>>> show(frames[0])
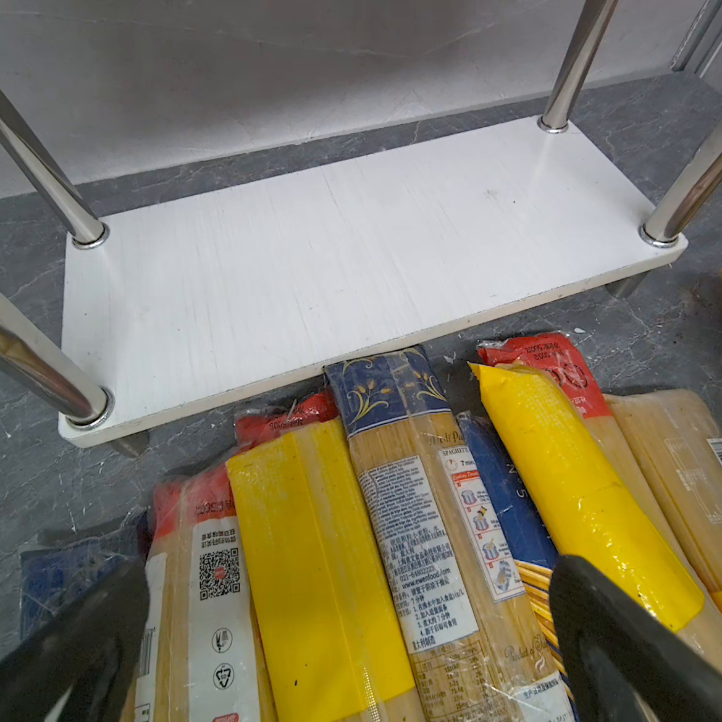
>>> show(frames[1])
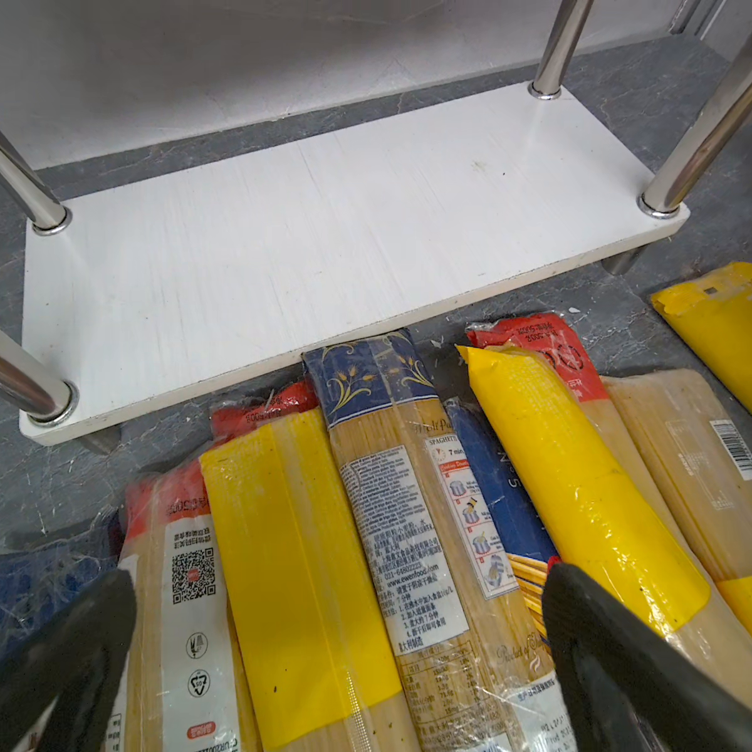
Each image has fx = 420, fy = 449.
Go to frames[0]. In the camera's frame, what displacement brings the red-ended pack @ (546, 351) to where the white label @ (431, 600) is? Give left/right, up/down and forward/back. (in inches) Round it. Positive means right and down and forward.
[-4, 5, -5]
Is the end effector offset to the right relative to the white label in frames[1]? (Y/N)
N
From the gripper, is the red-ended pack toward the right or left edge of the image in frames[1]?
right
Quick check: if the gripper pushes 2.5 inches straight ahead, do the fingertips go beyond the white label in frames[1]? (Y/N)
N
